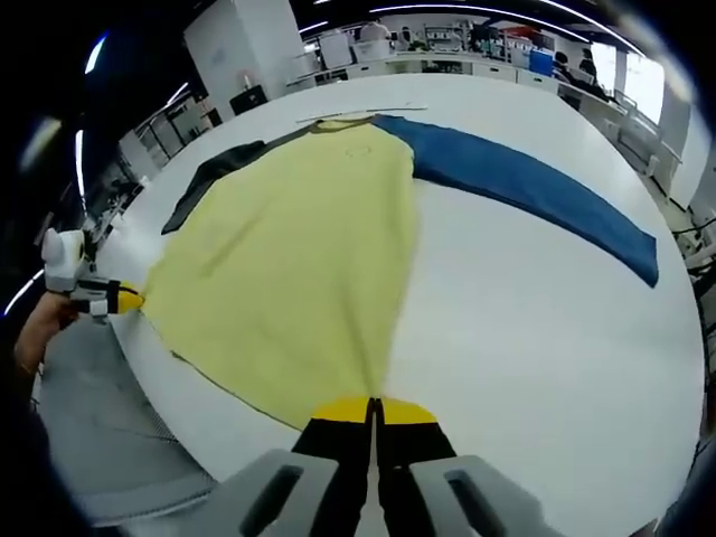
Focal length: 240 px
what's the real distance the white table at (x=537, y=326) to the spot at (x=471, y=264)
Use inches. Number only. Answer: 2.5
Can you tell me which is farther away, the white table at (x=537, y=326) or the spot at (x=383, y=263)? Answer: spot at (x=383, y=263)
Tell me how far into the scene the spot at (x=471, y=264) sits, measured from the camera. Use inches. Number only. Answer: 6.0
Which sits further from the lens, the spot at (x=263, y=205) or the spot at (x=571, y=270)? Answer: spot at (x=263, y=205)
Tell me the distance from the camera to the spot at (x=517, y=243). Use inches. Number only. Answer: 6.1
